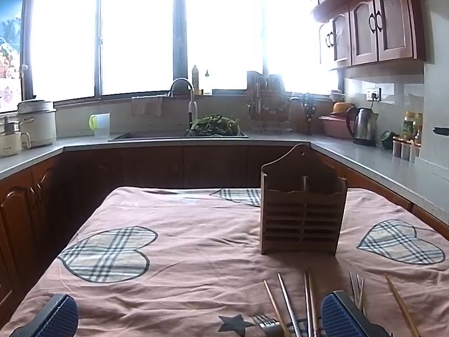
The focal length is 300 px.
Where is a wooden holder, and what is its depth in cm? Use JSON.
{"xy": [303, 194], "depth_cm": 46.3}
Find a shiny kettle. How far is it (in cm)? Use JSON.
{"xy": [362, 120], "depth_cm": 150.2}
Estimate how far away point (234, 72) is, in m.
2.11
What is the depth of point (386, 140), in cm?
139.1
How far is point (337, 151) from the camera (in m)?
1.26
